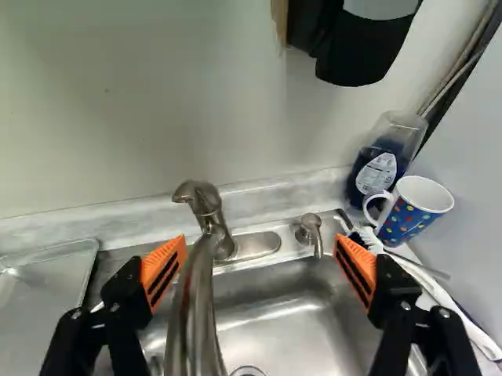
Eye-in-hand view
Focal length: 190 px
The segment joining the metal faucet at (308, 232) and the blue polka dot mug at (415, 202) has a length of 0.199 metres.
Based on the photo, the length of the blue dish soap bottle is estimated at 0.208 metres.
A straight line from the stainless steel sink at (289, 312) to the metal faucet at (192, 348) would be 0.423 metres long.
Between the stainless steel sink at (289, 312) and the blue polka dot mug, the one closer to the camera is the blue polka dot mug.
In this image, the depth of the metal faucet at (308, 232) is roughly 0.417 metres.
